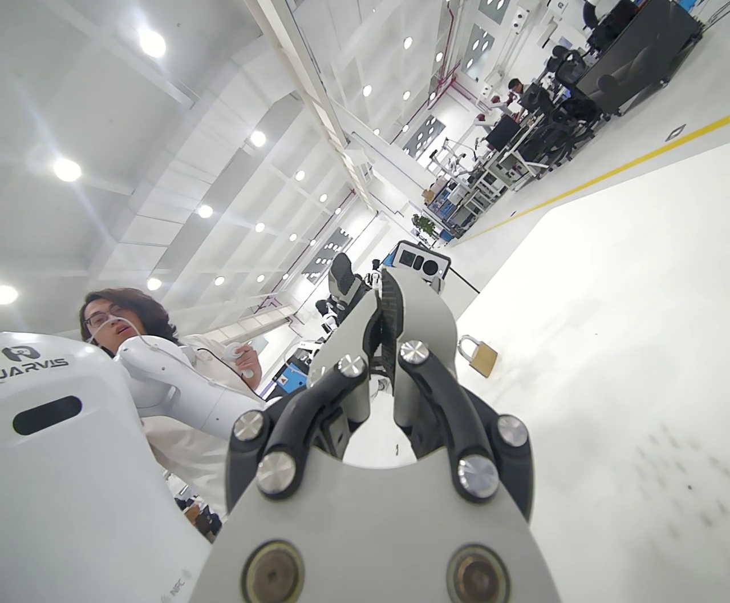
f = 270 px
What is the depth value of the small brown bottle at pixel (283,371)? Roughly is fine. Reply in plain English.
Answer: I don't see a small brown bottle.
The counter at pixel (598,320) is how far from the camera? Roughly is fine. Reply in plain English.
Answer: The camera is 1 foot from the counter at pixel (598,320).
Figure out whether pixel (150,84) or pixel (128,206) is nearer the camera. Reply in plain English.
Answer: Pixel (150,84) sits closer.
